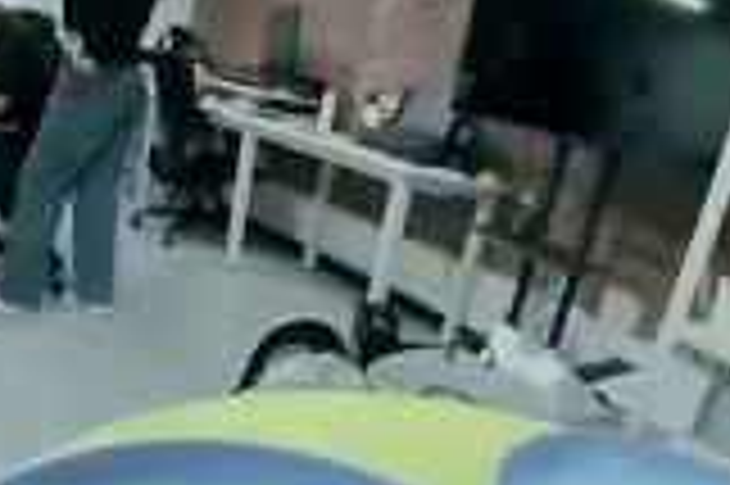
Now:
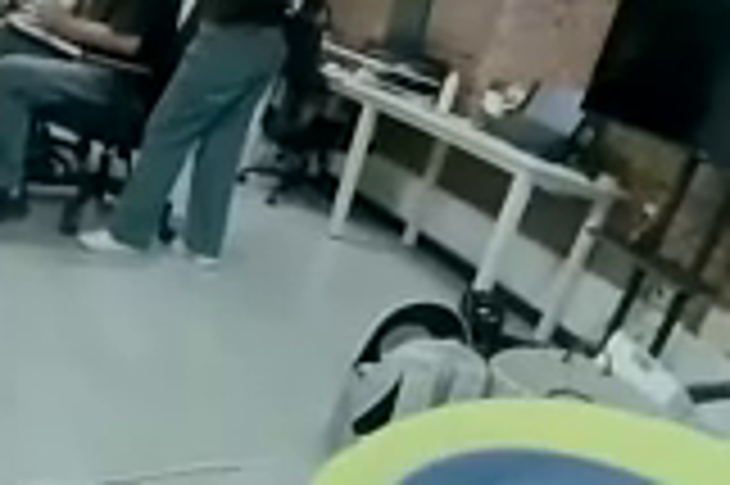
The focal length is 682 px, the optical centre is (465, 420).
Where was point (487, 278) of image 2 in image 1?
[381, 289]
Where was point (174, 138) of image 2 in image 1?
[48, 191]
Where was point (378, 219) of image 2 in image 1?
[278, 245]
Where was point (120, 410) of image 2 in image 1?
[14, 469]
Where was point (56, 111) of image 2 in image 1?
out of view
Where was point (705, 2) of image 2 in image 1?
out of view
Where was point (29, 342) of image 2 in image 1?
out of view
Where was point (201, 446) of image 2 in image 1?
out of view
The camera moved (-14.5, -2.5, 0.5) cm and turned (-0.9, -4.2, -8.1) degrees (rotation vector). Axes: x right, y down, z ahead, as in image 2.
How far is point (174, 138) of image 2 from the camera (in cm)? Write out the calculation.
Same point in image 1: (48, 191)
Lens distortion: too large to triangulate
Depth by eye: about 209.0 cm
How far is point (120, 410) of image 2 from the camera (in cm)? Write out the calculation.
Same point in image 1: (14, 469)
Lens distortion: too large to triangulate
Depth by eye: about 147.9 cm
